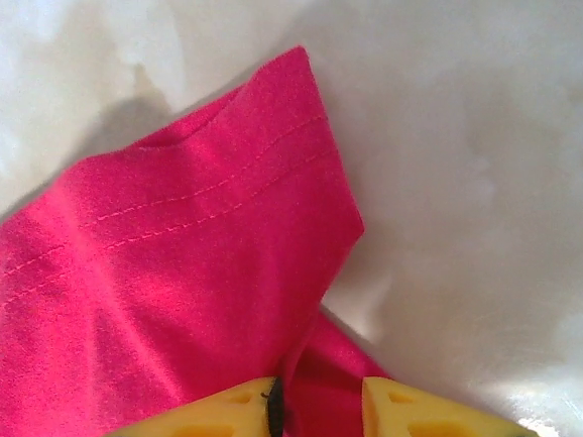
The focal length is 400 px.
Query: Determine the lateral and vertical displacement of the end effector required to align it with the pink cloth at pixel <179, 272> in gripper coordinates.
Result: left 3.4cm / up 2.6cm
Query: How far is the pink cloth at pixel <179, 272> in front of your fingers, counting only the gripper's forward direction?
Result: 1.3cm
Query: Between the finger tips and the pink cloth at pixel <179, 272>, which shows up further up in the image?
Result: the pink cloth at pixel <179, 272>
